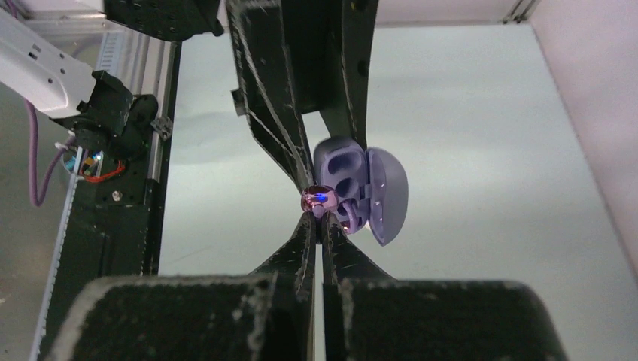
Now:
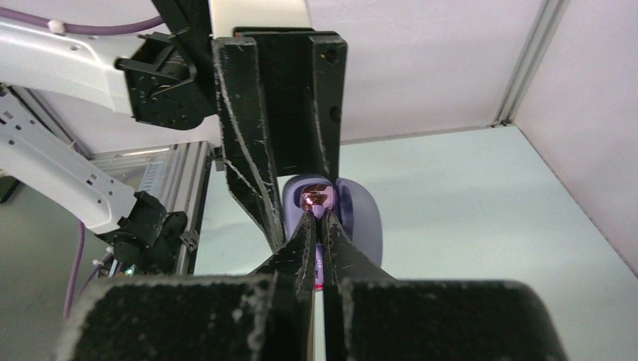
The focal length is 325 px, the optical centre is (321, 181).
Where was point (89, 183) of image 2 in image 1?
[32, 56]
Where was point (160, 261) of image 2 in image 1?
[131, 149]
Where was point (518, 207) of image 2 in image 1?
[511, 119]
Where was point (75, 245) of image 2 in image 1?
[27, 125]
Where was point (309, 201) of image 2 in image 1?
moved
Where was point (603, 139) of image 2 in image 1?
[623, 53]
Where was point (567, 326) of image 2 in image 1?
[527, 235]
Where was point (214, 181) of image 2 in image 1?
[185, 60]
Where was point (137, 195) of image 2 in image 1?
[96, 75]
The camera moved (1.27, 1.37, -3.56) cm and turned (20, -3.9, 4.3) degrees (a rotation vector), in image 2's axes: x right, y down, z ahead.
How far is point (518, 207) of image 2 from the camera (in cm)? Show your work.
Same point in image 1: (511, 119)
Lens distortion: small
Corrected for the turn = (511, 119) rotated by (-20, 3.9, -4.3) degrees = (538, 218)
Parallax in x = 538 - 518 = 20 px
Pixels from centre = 538 - 321 = 217 px
Depth = (focal length * move right - pixels from centre * move ahead) / parallax = (325 * 1.27 - 217 * (-3.56)) / 20 = (412.75 - (-772.52)) / 20 = 1185.27 / 20 = 59.3 cm
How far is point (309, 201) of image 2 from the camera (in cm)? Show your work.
Same point in image 1: it moved, so can't triangulate
Depth ≈ 14.8 cm
